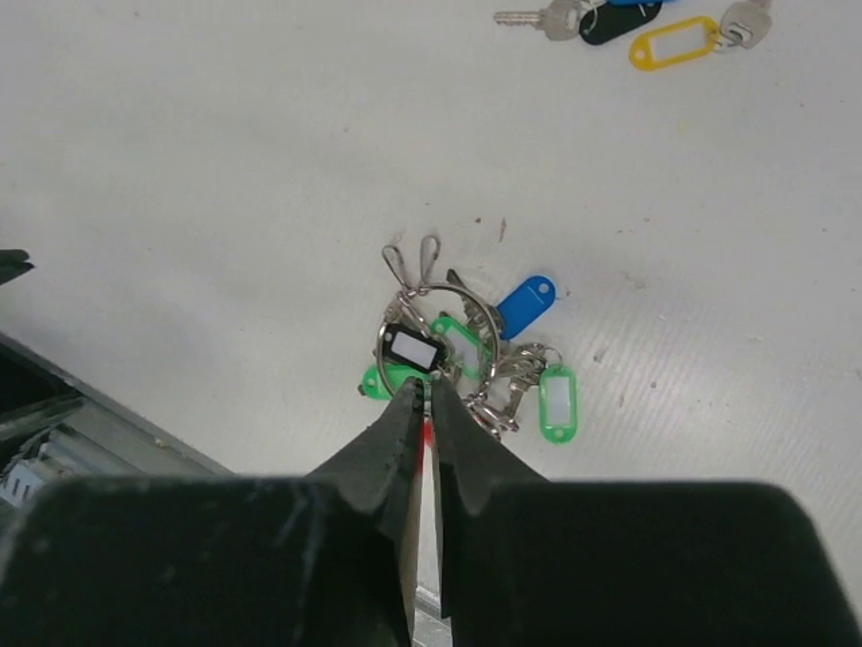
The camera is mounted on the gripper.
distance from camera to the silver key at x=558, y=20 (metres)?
Around 0.319 m.
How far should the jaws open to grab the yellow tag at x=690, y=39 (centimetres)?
It measures about 2.3 cm.
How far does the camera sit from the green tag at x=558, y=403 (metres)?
Approximately 0.324 m.
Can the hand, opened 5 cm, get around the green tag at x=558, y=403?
Yep
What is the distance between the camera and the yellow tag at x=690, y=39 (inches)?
That's 11.9 in.
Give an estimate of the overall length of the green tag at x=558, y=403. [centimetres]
That's around 4.8 cm.
